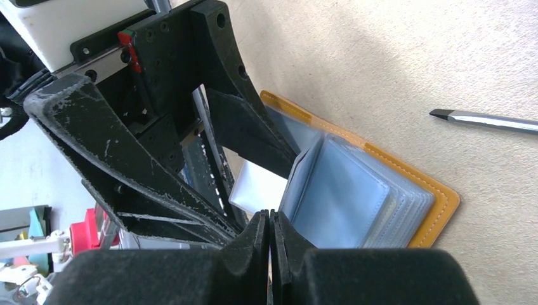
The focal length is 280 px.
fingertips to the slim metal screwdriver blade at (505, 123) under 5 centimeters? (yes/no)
no
